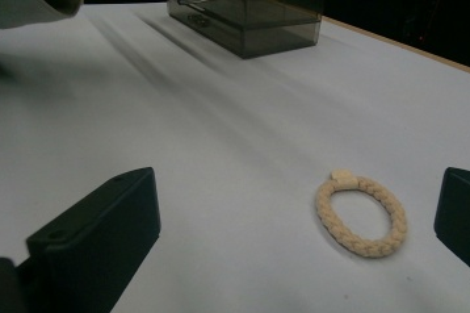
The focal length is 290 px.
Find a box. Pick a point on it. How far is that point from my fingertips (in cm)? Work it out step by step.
Where the fingertips would meet: pixel (295, 174), depth ≈ 11.2 cm
Box: pixel (257, 28), depth ≈ 35.2 cm
Ahead = object depth - fingertip depth = 35.2 - 11.2 = 24.0 cm
Right of the fingertips ≈ -2.7 cm
Down from the fingertips ≈ -16.6 cm
Straight-line distance = sqrt(ahead^2 + right^2 + down^2) = sqrt(24.0^2 + (-2.7)^2 + (-16.6)^2) = 29.3 cm
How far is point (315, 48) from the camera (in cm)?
42.6
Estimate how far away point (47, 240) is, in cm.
5.2
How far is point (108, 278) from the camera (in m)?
0.063
